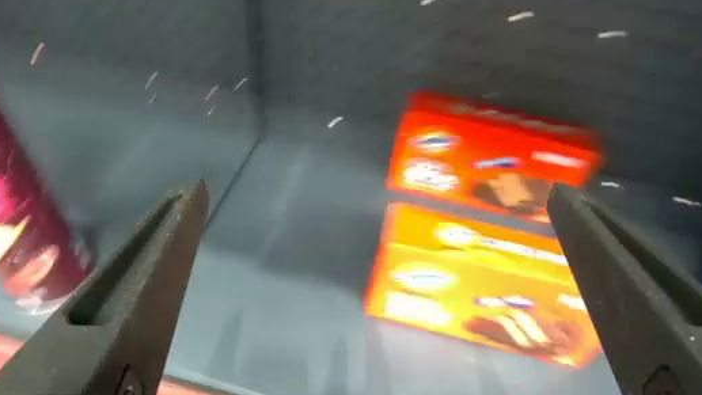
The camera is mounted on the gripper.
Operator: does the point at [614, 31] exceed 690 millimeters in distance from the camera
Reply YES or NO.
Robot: NO
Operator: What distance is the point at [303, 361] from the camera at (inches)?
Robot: about 13.6 inches
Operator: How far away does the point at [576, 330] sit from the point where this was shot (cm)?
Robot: about 33.2 centimeters
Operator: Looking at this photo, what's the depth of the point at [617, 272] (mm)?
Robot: about 91 millimeters
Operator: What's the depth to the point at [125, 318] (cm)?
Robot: about 7.6 centimeters
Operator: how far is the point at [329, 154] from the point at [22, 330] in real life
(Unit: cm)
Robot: about 32.4 centimeters
